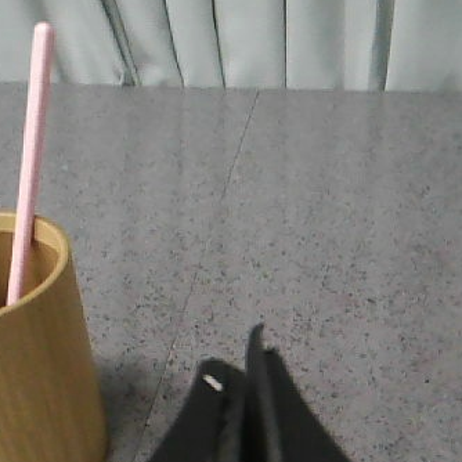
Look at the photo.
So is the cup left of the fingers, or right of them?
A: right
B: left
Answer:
B
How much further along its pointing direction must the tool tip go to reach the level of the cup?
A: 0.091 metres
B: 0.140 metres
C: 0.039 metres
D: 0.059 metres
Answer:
B
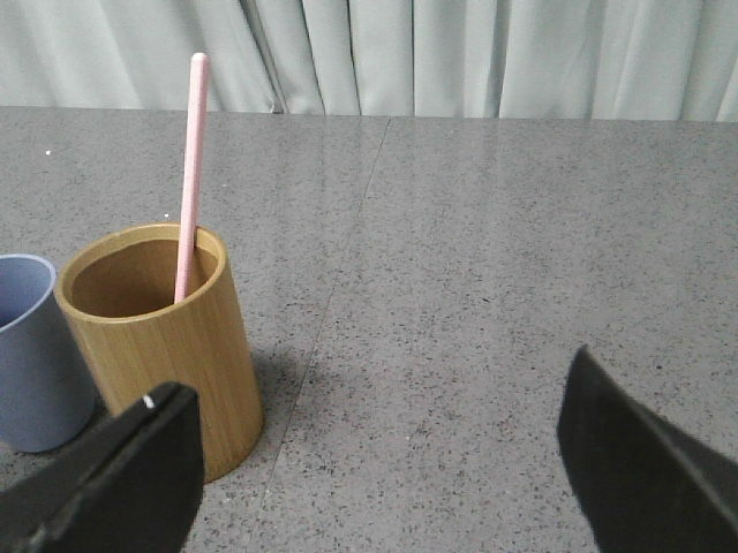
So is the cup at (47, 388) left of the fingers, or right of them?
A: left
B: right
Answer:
A
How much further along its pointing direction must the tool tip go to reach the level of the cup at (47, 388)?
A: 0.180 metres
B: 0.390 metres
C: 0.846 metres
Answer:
A
